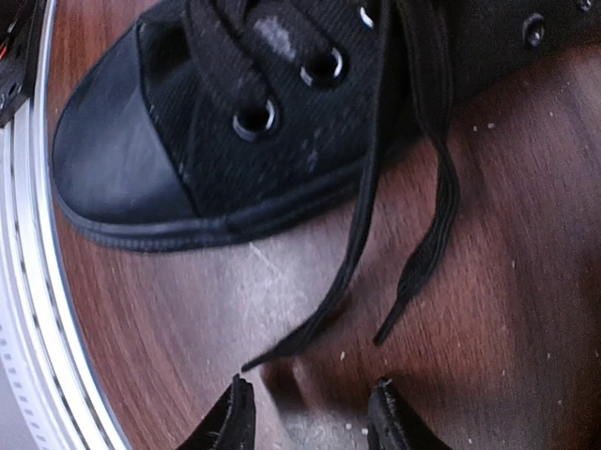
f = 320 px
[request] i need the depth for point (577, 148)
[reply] Its depth is about 7.9 centimetres.
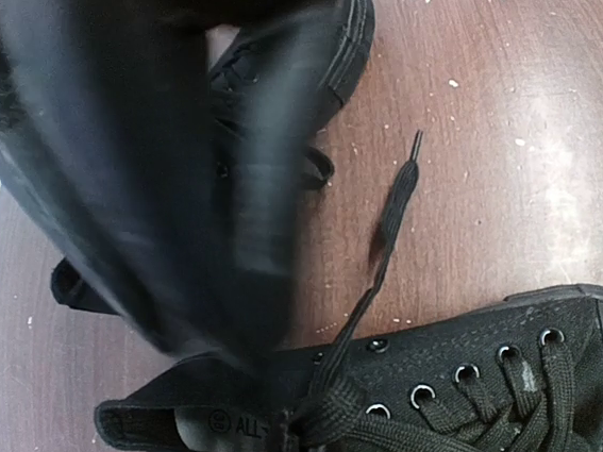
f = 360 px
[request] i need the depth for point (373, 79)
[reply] Its depth is about 19.9 centimetres.
